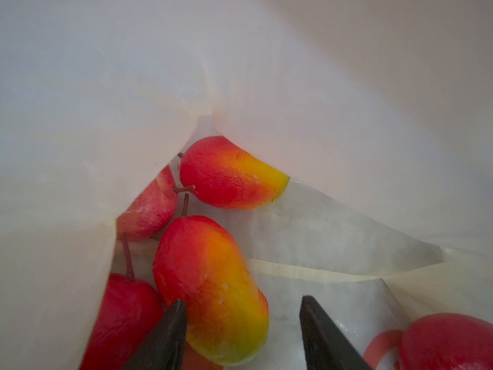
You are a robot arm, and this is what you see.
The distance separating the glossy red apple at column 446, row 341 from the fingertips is 110 mm.
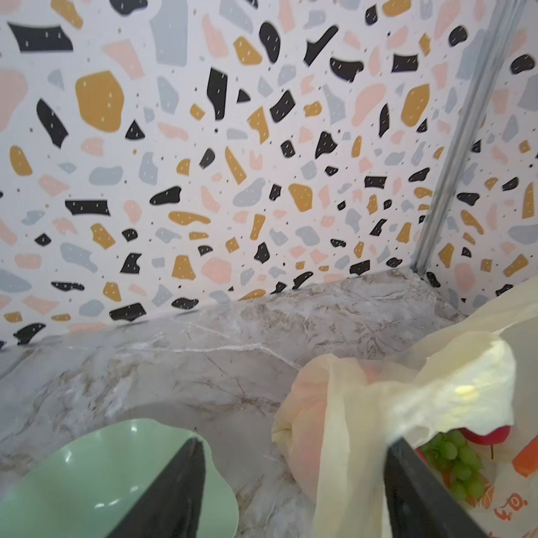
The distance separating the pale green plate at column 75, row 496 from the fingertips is 347 mm.
